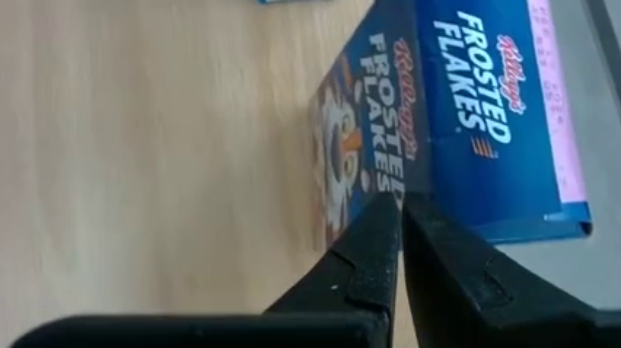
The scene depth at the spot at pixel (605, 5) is 140.7 centimeters.
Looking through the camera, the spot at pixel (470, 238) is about 7.9 centimeters away.
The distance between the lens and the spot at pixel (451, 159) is 10.4 centimeters.
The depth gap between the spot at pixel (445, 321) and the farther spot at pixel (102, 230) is 13.2 centimeters.
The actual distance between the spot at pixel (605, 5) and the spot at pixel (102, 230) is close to 169.3 centimeters.
